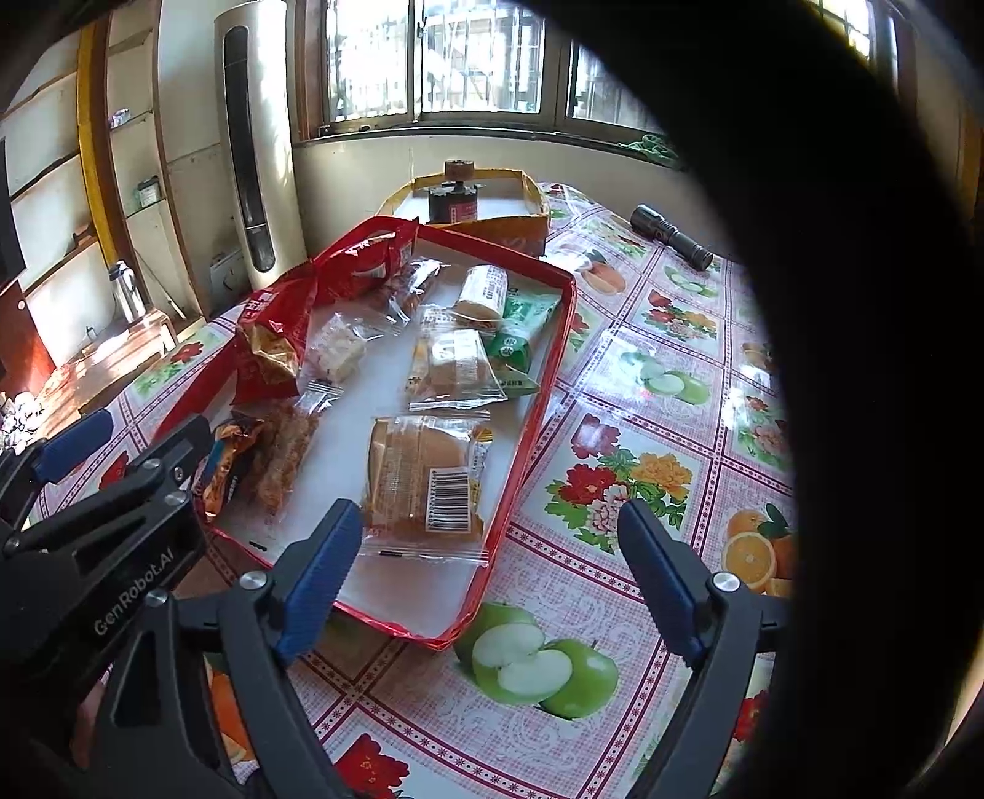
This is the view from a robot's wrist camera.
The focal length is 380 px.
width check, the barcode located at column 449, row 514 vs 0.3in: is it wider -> Yes.
